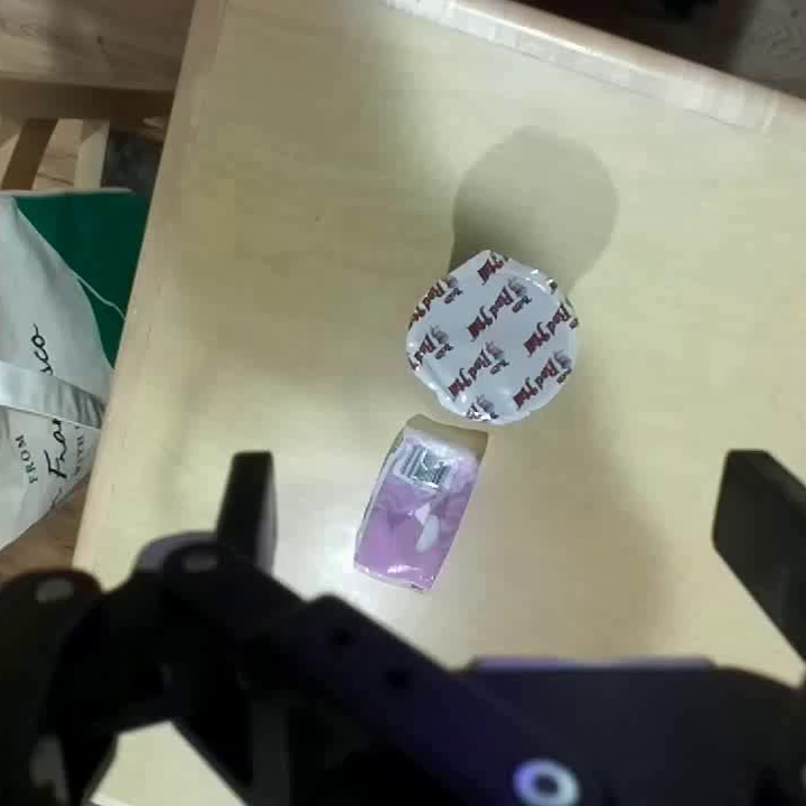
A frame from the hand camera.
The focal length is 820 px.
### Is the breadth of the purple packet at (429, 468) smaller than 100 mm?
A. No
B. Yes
B.

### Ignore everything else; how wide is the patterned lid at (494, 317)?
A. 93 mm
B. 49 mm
A.

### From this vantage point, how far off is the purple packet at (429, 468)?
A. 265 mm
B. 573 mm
B.

